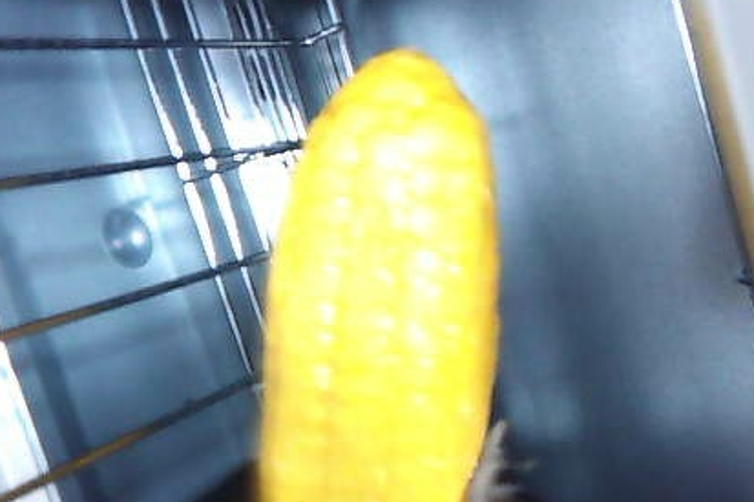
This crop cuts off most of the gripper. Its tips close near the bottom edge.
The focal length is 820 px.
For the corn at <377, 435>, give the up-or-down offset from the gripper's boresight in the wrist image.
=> Up: 19 millimeters
